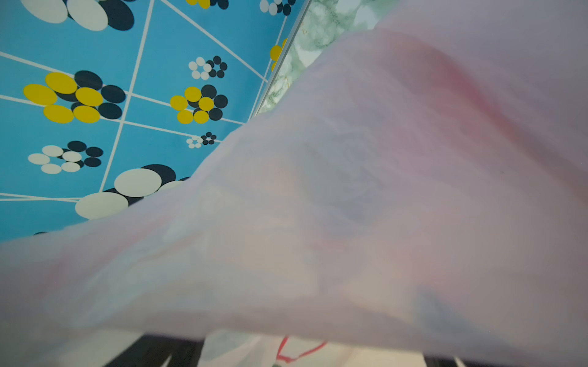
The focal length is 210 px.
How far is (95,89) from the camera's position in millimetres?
311

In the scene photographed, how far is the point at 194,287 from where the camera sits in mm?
136

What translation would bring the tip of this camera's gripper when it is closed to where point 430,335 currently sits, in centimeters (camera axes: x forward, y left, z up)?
(-1.4, -4.8, -0.8)

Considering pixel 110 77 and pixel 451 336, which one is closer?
pixel 451 336

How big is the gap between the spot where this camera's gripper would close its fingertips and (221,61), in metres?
0.42

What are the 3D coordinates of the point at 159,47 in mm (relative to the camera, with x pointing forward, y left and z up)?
(322, 238, 192)

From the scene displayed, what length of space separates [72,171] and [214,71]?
0.984ft

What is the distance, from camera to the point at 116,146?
375mm

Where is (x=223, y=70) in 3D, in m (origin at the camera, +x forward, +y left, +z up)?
(0.395, 0.167, 0.195)

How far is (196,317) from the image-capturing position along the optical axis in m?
0.08

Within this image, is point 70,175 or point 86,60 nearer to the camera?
point 86,60

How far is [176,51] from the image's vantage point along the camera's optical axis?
0.34 metres

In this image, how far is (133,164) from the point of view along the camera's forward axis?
41.2cm

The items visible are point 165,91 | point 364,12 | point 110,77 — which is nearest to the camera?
point 364,12

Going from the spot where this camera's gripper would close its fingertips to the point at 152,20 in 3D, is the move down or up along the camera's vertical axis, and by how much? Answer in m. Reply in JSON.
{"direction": "up", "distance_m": 0.266}

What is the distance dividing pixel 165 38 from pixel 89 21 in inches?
3.22

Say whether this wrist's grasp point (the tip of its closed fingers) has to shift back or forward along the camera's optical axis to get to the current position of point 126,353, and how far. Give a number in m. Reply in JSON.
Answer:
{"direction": "back", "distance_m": 0.036}

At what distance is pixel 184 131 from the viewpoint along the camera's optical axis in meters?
0.43

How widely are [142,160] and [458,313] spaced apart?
0.53 metres

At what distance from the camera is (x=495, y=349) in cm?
11.3

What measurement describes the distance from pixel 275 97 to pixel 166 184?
0.33 metres

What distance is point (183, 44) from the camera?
33.7cm

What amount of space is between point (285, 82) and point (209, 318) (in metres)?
0.33

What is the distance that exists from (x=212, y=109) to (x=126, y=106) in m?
0.14

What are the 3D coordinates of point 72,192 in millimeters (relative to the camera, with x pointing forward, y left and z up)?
(383, 446, -25)

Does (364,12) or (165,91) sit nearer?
(364,12)

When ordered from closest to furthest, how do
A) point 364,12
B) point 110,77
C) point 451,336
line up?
point 451,336 < point 364,12 < point 110,77
